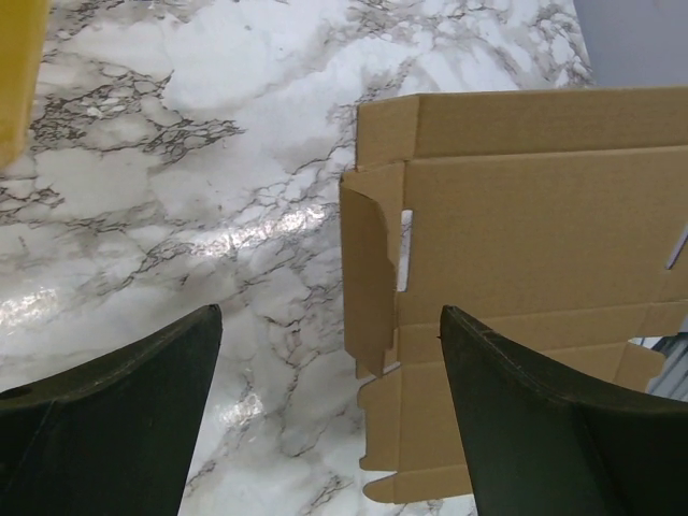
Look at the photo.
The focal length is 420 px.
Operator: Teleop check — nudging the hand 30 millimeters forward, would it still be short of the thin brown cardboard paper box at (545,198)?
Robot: Yes.
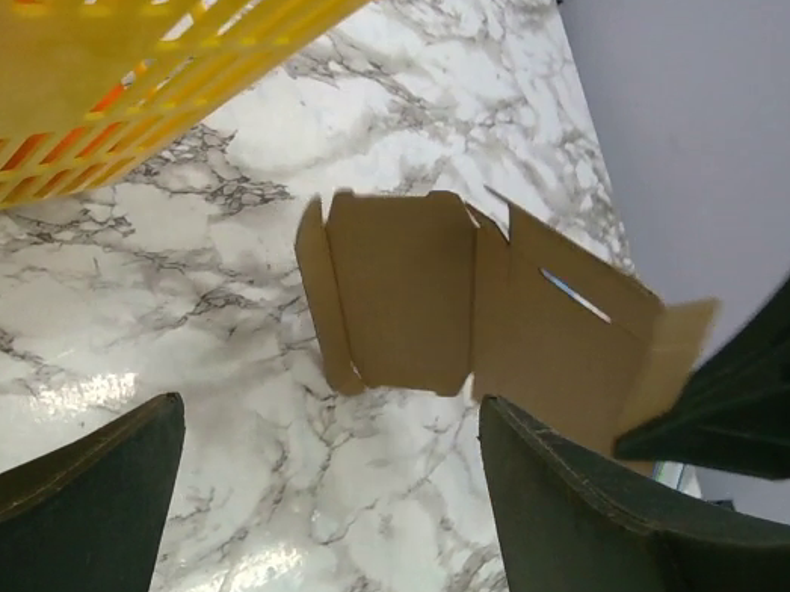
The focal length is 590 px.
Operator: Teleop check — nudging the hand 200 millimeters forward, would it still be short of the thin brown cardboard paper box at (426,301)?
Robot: No.
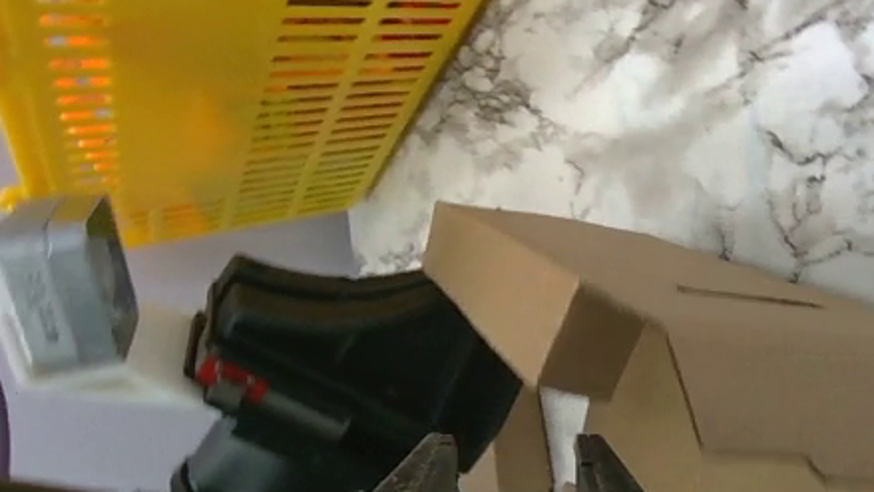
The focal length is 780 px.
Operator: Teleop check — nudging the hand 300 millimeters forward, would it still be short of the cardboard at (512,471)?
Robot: No.
